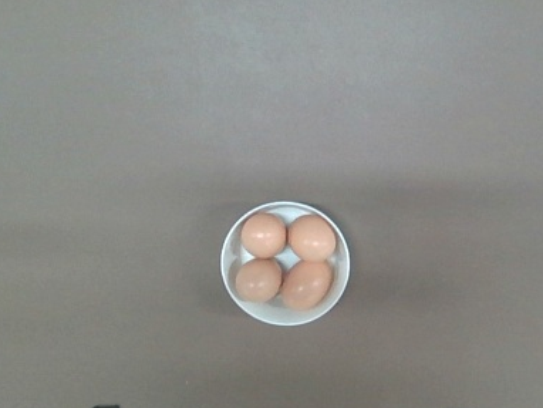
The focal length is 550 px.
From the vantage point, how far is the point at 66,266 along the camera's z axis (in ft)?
1.89

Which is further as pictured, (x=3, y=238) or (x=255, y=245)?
(x=3, y=238)

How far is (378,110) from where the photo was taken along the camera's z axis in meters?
0.52

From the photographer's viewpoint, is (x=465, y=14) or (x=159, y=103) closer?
(x=465, y=14)

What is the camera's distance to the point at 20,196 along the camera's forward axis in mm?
569

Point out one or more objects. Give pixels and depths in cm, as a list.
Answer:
- bowl [285, 263]: 53.8 cm

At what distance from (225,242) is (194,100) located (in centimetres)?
13.9

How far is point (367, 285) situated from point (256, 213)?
0.14m

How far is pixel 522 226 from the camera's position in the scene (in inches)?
20.60

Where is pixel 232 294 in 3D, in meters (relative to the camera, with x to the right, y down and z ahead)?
(-0.036, 0.085, 0.516)

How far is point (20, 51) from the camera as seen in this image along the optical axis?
54.3 cm

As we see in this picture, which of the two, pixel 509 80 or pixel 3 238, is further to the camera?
pixel 3 238

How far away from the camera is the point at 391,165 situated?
0.53 meters

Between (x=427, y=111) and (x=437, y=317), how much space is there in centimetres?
20.9

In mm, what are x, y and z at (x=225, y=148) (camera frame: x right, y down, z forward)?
(-43, -53, 540)

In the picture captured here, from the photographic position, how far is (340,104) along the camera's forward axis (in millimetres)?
521

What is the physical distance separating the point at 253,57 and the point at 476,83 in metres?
0.21

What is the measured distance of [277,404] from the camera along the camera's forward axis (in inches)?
22.92
